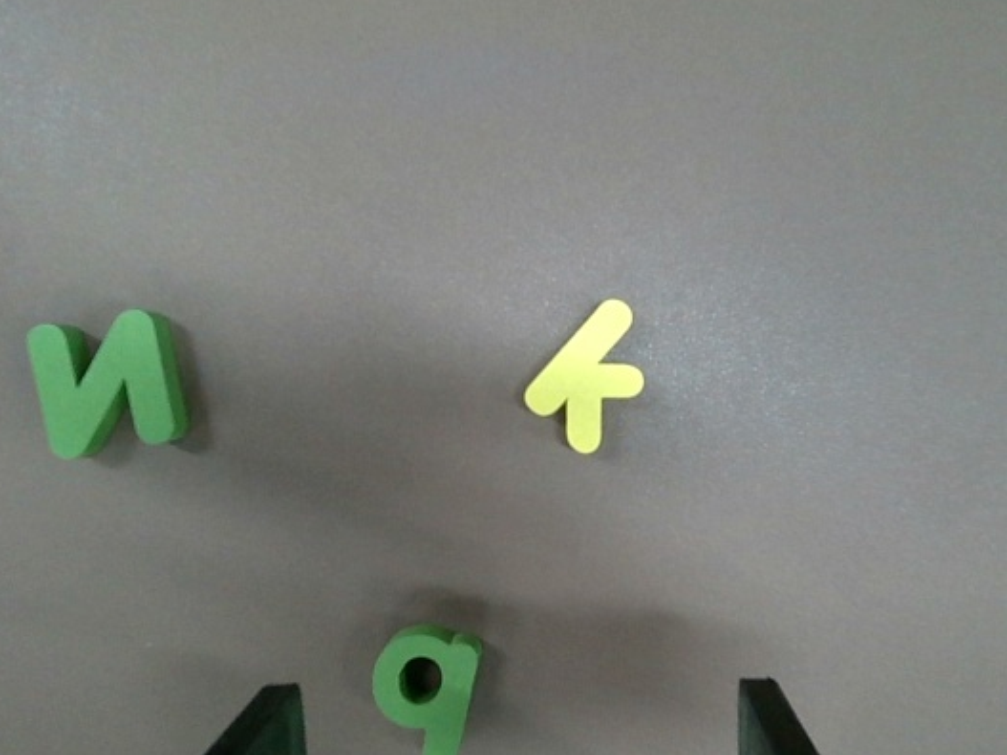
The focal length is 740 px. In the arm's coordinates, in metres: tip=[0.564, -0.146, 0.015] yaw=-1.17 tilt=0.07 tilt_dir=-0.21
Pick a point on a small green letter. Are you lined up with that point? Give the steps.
Small green letter: at (425, 671)
Spot straight below the gripper: (524, 659)
Gap right in the picture ≈ -0.025 m
Gap up in the picture ≈ -0.003 m
Picture right, in the arm's axes = (cos(yaw), sin(yaw)) = (cos(-1.17), sin(-1.17)) = (0.390, -0.921)
Picture up, in the arm's axes = (-sin(yaw), cos(yaw)) = (0.921, 0.390)
Move = gap right × picture right + gap up × picture up = -0.025 × (0.390, -0.921) + (-0.003) × (0.921, 0.390) = (-0.013, 0.022) m
Goal = tip + move = (0.564, -0.146) + (-0.013, 0.022) = (0.551, -0.124) m
Distance to move = √((-0.013)² + 0.022²) = 0.026 m
Lined up (within 0.02 m)? 0.026 ≥ 0.02, so no
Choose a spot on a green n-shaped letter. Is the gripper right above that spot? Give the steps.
Green n-shaped letter: at (85, 392)
Spot straight below the gripper: (524, 659)
Gap right in the picture ≈ -0.099 m
Gap up in the picture ≈ 0.068 m
Picture right, in the arm's axes = (cos(yaw), sin(yaw)) = (cos(-1.17), sin(-1.17)) = (0.390, -0.921)
Picture up, in the arm's axes = (-sin(yaw), cos(yaw)) = (0.921, 0.390)
Move = gap right × picture right + gap up × picture up = -0.099 × (0.390, -0.921) + 0.068 × (0.921, 0.390) = (0.024, 0.118) m
Goal = tip + move = (0.564, -0.146) + (0.024, 0.118) = (0.588, -0.028) m
Distance to move = √(0.024² + 0.118²) = 0.120 m
Lined up (within 0.02 m)? 0.120 ≥ 0.02, so no
